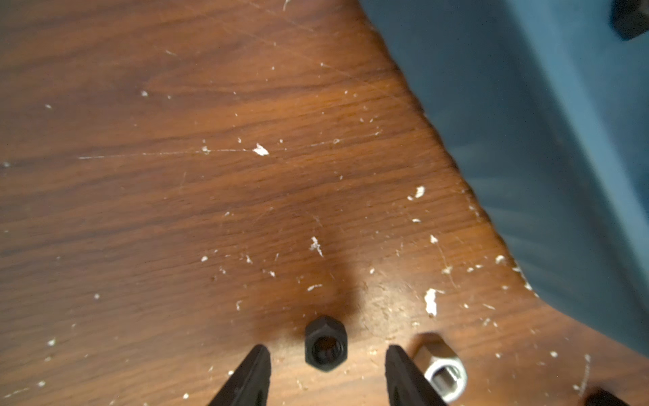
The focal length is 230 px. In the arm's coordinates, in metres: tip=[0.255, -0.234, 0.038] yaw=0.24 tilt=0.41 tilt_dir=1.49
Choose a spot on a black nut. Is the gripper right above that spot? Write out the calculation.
Black nut: at (325, 354)
Where the gripper would land: (321, 334)
Gap right in the image ~ 0.002 m
Gap up in the image ~ -0.012 m
Image right, in the arm's axes = (cos(yaw), sin(yaw)) = (cos(0.24), sin(0.24)) = (0.971, 0.238)
Image up, in the arm's axes = (-sin(yaw), cos(yaw)) = (-0.238, 0.971)
Move = gap right * image right + gap up * image up = 0.002 * (0.971, 0.238) + (-0.012) * (-0.238, 0.971) = (0.005, -0.011) m
New position = tip + move = (0.255, -0.234) + (0.005, -0.011) = (0.260, -0.245) m
Length of the move = sqrt(0.005**2 + (-0.011)**2) = 0.012 m
Lined up (within 0.02 m)? 0.012 < 0.02, so yes
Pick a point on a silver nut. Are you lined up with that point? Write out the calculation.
Silver nut: at (443, 376)
Where the gripper would land: (321, 334)
Gap right in the image ~ 0.064 m
Gap up in the image ~ -0.028 m
Image right, in the arm's axes = (cos(yaw), sin(yaw)) = (cos(0.24), sin(0.24)) = (0.971, 0.238)
Image up, in the arm's axes = (-sin(yaw), cos(yaw)) = (-0.238, 0.971)
Move = gap right * image right + gap up * image up = 0.064 * (0.971, 0.238) + (-0.028) * (-0.238, 0.971) = (0.069, -0.012) m
New position = tip + move = (0.255, -0.234) + (0.069, -0.012) = (0.324, -0.246) m
Length of the move = sqrt(0.069**2 + (-0.012)**2) = 0.070 m
Lined up (within 0.02 m)? 0.070 >= 0.02, so no
